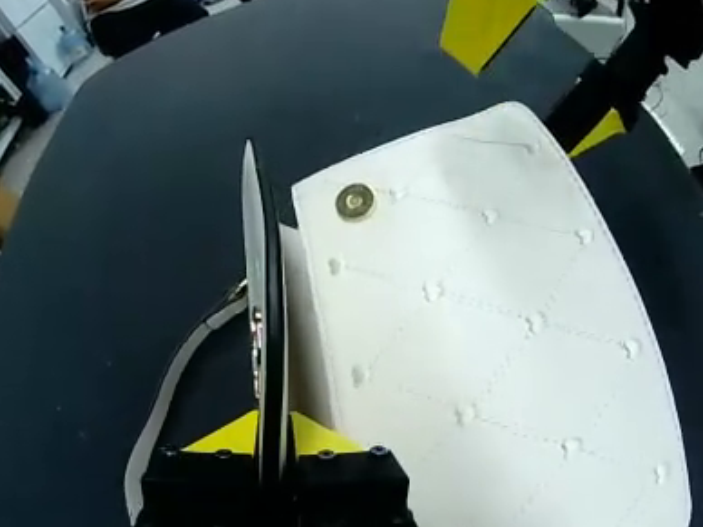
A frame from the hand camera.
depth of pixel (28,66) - 218.9 centimetres
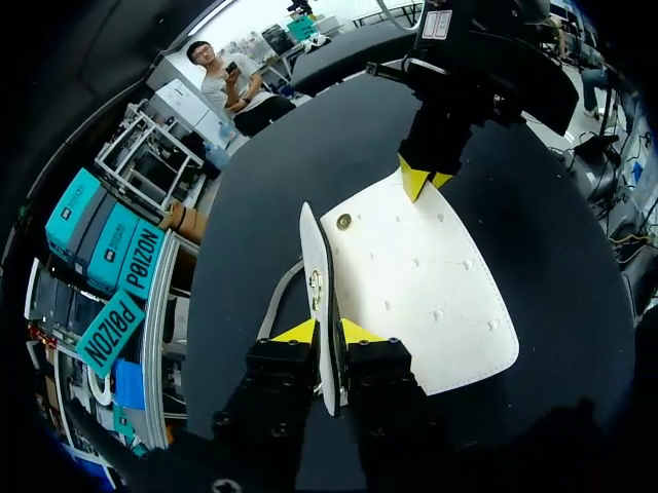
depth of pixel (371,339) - 9.0 centimetres
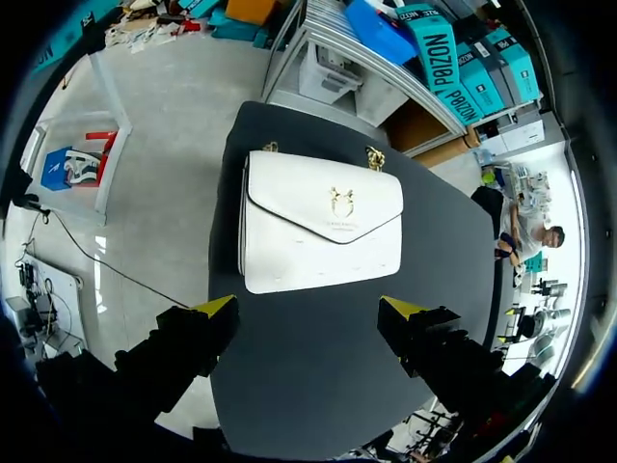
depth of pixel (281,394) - 21.9 centimetres
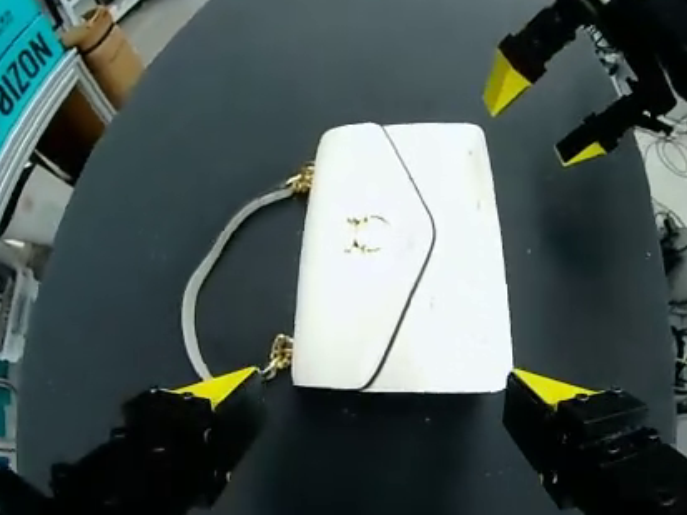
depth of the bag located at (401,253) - 21.7 centimetres
